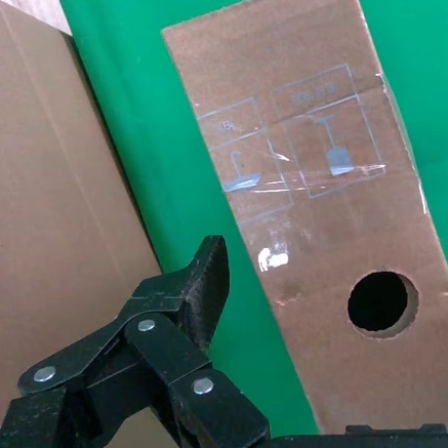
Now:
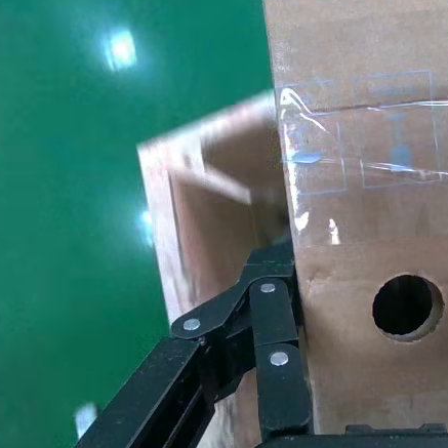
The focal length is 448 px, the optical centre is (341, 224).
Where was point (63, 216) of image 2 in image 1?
out of view
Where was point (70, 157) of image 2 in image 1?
out of view
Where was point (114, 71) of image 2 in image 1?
out of view
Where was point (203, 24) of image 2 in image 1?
out of view
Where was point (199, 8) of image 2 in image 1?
out of view
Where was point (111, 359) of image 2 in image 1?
out of view
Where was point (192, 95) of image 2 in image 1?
out of view
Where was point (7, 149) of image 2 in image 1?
out of view
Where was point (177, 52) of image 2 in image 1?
out of view
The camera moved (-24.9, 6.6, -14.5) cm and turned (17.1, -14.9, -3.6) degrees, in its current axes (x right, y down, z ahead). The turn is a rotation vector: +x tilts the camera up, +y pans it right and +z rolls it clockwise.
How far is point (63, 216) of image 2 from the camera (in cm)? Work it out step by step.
In image 1: out of view, so can't triangulate
Depth ≈ 63.7 cm
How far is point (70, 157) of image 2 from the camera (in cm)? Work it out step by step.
In image 1: out of view, so can't triangulate
Depth ≈ 64.1 cm
